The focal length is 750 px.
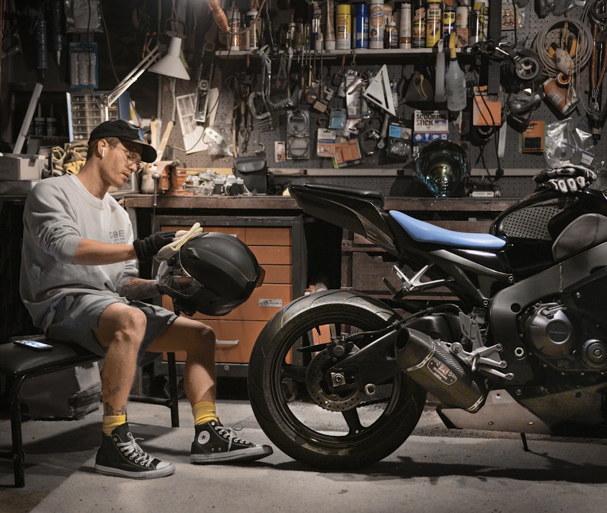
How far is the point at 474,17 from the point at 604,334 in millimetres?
2378

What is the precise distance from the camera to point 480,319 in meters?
2.48

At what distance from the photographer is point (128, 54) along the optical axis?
438 cm

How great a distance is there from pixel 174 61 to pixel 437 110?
4.95ft

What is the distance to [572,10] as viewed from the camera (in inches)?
166

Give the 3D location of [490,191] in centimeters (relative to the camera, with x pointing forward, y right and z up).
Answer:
(399, 100, 35)

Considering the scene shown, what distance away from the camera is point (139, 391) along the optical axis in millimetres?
3658

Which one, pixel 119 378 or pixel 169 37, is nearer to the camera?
pixel 119 378

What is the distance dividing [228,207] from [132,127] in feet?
2.67

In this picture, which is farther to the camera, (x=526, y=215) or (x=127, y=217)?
(x=127, y=217)

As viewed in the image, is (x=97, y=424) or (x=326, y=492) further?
(x=97, y=424)

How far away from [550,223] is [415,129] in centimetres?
193

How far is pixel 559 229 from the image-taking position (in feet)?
8.06

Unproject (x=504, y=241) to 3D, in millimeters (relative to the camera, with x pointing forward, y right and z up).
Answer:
(2498, 671, 51)

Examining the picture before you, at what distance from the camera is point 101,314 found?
2.60 metres

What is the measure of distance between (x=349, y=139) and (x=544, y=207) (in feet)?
6.56

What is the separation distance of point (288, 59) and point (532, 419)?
101 inches

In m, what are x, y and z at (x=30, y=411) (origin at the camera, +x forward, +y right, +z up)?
(3.18, -1.16, -0.66)

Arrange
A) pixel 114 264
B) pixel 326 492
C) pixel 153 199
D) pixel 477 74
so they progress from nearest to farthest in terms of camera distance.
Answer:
1. pixel 326 492
2. pixel 114 264
3. pixel 153 199
4. pixel 477 74

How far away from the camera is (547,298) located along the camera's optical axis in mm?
2412

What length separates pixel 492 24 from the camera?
4172 mm

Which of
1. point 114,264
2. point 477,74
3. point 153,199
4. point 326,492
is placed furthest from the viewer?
point 477,74

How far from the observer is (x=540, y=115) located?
425 centimetres
